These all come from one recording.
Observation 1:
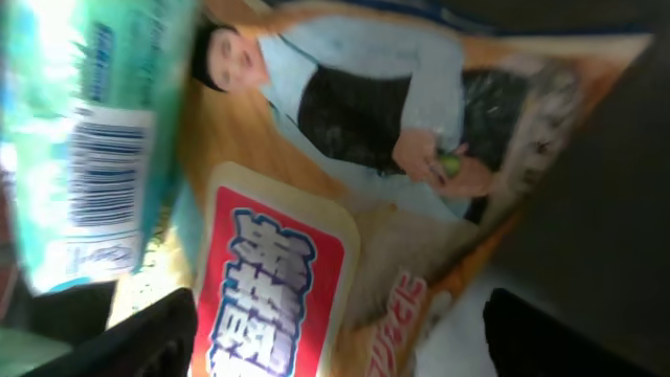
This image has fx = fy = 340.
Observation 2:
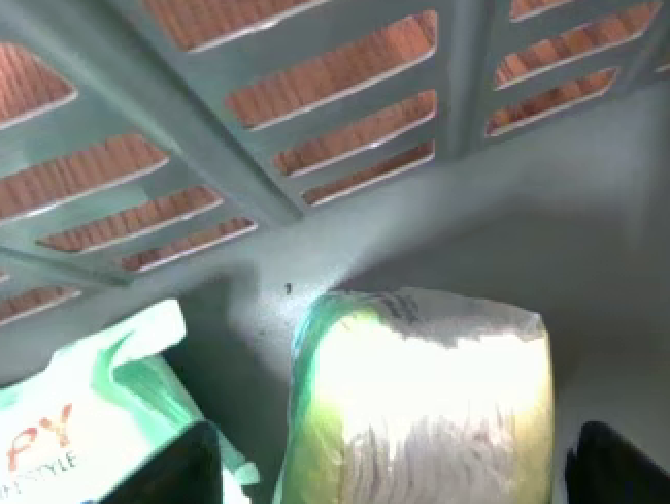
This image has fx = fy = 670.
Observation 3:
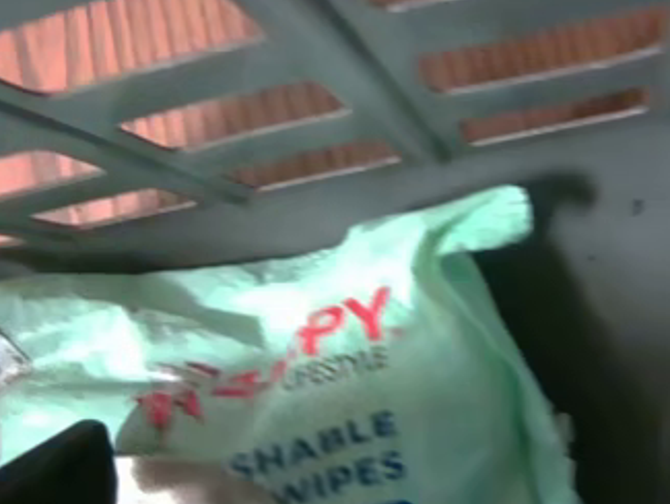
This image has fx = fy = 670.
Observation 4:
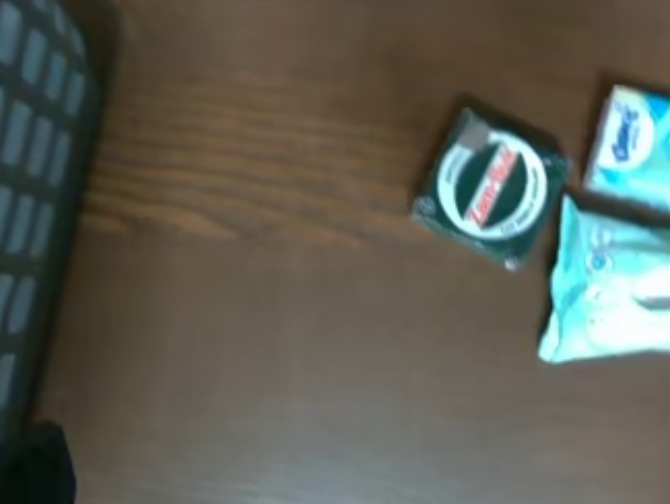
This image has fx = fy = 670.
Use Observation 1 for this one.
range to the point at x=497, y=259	117 millimeters.
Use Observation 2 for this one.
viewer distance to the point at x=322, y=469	71 millimeters.
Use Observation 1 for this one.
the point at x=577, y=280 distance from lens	115 millimeters.
